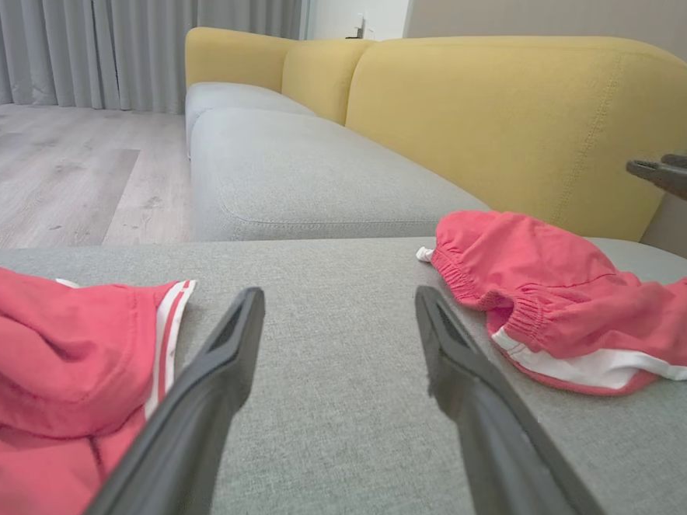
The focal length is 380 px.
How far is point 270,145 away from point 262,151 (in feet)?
0.194

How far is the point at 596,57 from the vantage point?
0.653 meters

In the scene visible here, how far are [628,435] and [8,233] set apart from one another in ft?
4.730

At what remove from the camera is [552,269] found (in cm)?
32.2

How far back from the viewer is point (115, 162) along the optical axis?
179.5cm

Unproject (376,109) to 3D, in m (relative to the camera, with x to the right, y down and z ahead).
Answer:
(0.118, -0.522, 1.356)

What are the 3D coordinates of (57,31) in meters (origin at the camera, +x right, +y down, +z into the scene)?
(-2.114, -1.681, 2.740)

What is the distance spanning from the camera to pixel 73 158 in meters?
1.777

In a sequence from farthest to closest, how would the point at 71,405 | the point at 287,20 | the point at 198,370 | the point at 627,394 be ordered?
the point at 287,20, the point at 627,394, the point at 71,405, the point at 198,370

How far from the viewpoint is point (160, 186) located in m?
1.578

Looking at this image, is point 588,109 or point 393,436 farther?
point 588,109

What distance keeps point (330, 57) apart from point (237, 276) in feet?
5.500

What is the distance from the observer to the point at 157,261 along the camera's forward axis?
1.088ft

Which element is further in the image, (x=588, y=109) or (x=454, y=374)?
(x=588, y=109)

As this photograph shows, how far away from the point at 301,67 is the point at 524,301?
2211 millimetres

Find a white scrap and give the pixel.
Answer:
(422,253)

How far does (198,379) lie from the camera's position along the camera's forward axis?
7.1 centimetres

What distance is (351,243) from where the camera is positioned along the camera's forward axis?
41.9cm
